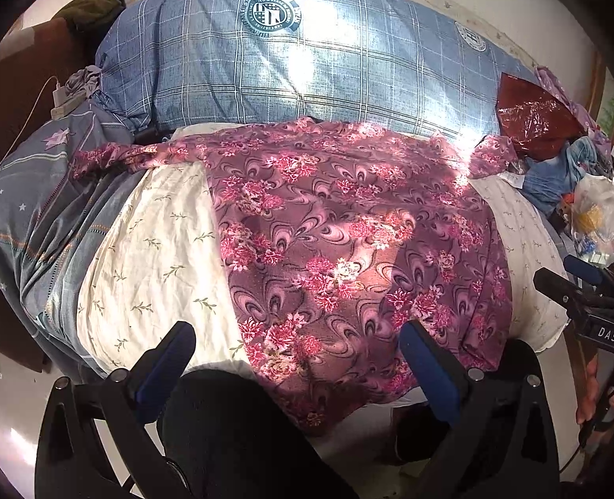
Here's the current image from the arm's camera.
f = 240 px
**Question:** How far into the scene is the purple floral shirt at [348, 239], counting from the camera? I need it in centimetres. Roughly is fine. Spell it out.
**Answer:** twenty-six centimetres

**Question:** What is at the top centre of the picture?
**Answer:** It is a large blue plaid fabric-covered item, like a cushion or backrest.

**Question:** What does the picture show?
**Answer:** A purple floral garment is spread out on a cream patterned cloth, with black gripper fingers in front and other fabrics around it.

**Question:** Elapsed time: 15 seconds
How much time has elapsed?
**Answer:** 15 seconds have elapsed.

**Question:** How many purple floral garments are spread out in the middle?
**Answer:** Just one.

